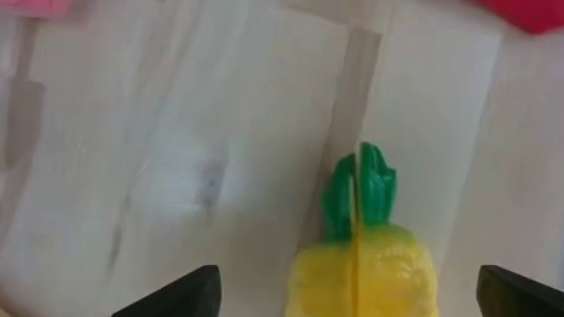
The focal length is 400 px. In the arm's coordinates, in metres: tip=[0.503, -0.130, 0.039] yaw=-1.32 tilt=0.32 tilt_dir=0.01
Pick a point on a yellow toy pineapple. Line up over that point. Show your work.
Yellow toy pineapple: pixel (362, 307)
Where the gripper would land: (359, 280)
Offset right in the image ≈ 0.001 m
Offset up in the image ≈ -0.008 m
Image right, in the arm's axes = (cos(yaw), sin(yaw)) = (cos(-1.32), sin(-1.32)) = (0.248, -0.969)
Image up, in the arm's axes = (-sin(yaw), cos(yaw)) = (0.969, 0.248)
Move = offset right * image right + offset up * image up = 0.001 * (0.248, -0.969) + (-0.008) * (0.969, 0.248) = (-0.008, -0.003) m
New position = tip + move = (0.503, -0.130) + (-0.008, -0.003) = (0.495, -0.133) m
Length of the move = sqrt((-0.008)^2 + (-0.003)^2) = 0.009 m
Lined up already (within 0.02 m)? 0.009 < 0.02, so yes
